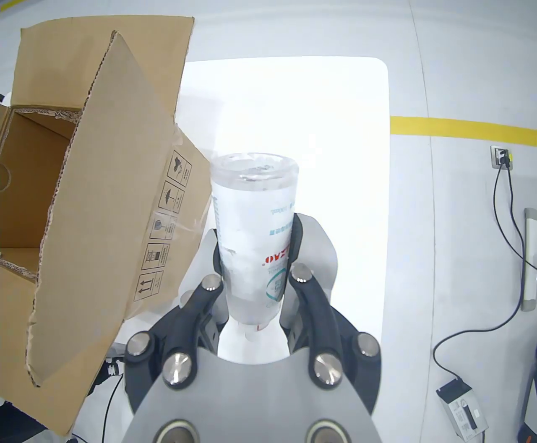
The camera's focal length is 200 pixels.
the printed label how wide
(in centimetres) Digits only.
3.4
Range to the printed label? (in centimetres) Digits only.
8.3
